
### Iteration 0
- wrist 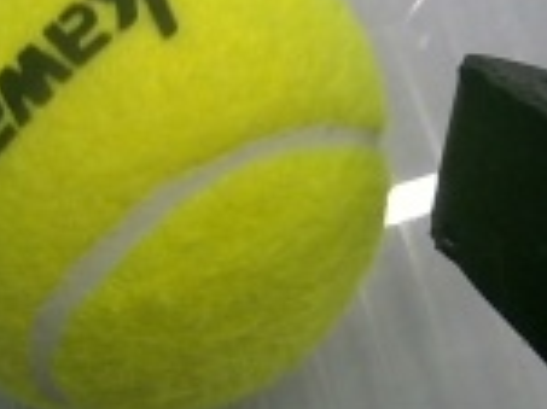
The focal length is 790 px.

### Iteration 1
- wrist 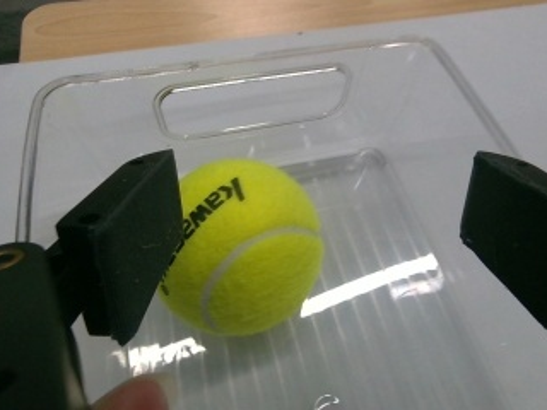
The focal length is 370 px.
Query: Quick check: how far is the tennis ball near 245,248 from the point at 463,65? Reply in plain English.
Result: The point at 463,65 lies at a distance from the tennis ball near 245,248 of about 9.2 in.
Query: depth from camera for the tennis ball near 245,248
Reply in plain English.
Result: The tennis ball near 245,248 appears at a camera distance of 4.8 in.
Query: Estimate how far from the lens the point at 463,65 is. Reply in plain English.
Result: The point at 463,65 is at a depth of 10.3 in.
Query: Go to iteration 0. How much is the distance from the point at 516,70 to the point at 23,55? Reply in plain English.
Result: A straight line from the point at 516,70 to the point at 23,55 would be 2.4 in long.
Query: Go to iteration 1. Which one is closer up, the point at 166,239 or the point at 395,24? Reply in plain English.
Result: For the point at 166,239 versus the point at 395,24, closer to the camera is the point at 166,239.
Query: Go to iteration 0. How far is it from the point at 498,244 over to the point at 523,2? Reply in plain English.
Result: As the crow flies, the point at 498,244 to the point at 523,2 is 3.1 in.
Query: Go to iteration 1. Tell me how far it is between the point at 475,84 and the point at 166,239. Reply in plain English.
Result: Straight-line distance, the point at 475,84 to the point at 166,239: 9.8 in.
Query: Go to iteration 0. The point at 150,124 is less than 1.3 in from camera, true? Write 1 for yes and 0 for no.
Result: 0
